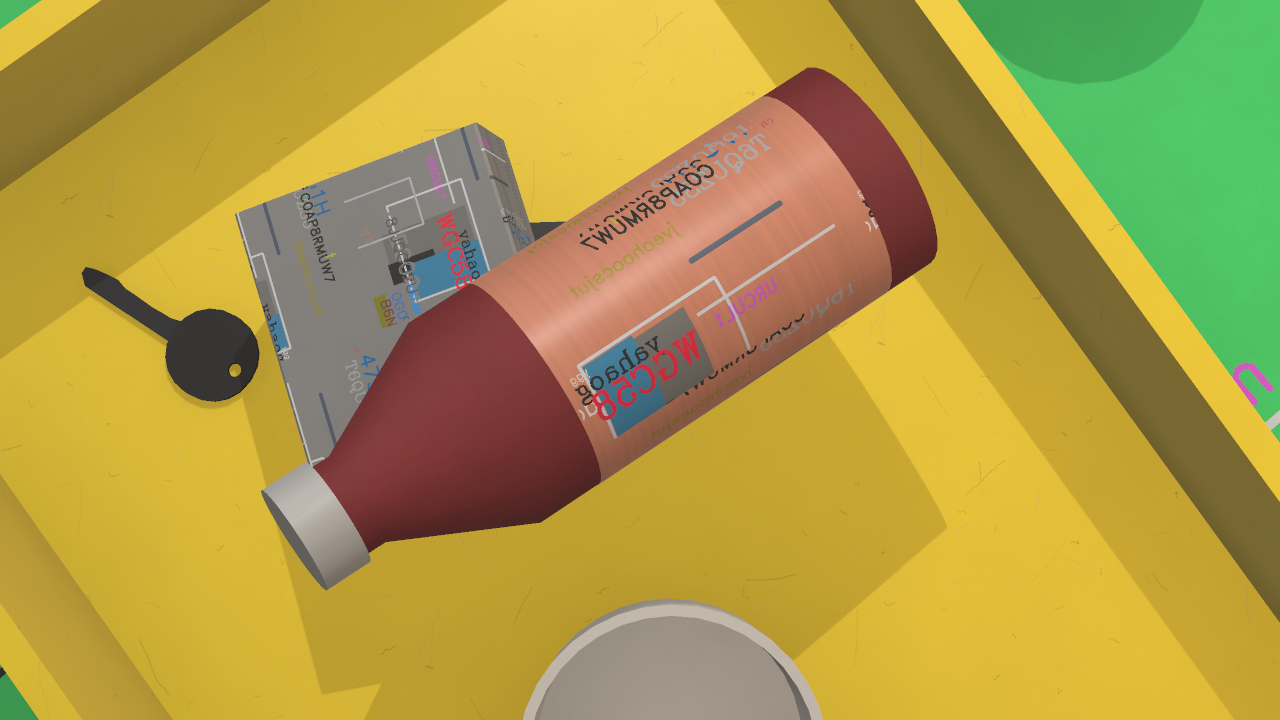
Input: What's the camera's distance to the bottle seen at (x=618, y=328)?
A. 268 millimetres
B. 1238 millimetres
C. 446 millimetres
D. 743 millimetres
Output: D.
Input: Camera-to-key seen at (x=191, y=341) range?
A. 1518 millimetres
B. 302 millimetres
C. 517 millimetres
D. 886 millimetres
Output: D.
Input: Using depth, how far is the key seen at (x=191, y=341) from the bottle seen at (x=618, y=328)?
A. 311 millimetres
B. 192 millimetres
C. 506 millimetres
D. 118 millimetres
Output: B.
